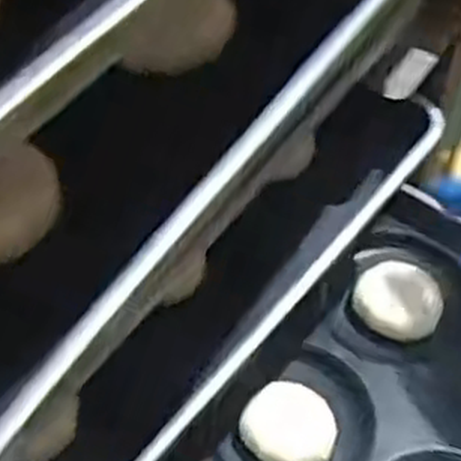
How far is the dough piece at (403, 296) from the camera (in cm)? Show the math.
Edges: (350, 301), (443, 301)
Actual size: about 6.2 cm
Apparent size = 443 - 350 = 93 px
Focal length: about 910 px
Depth = focal length * actual size / apparent size = 910 * 6.2 / 93 = 60.7 cm
